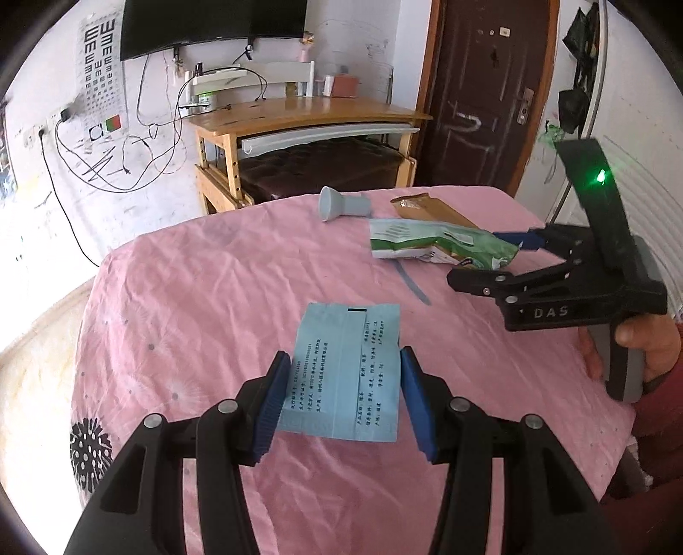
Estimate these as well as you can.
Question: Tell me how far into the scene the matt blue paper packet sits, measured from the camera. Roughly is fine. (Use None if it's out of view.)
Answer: 11 cm

